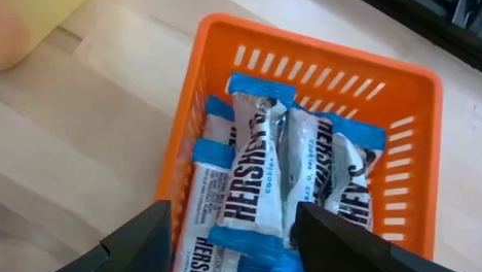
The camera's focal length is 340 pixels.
- need to line up on the orange basket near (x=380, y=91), how much each way
(in centimetres) No need to be exact. Use a full sentence.
- To point right at the orange basket, I need to shift 7 centimetres to the right and 3 centimetres up.
- At what distance from the camera does the orange basket appear in centimetres? No need to be exact. Use a full sentence.
- The z-distance from the camera to the orange basket is 16 centimetres.
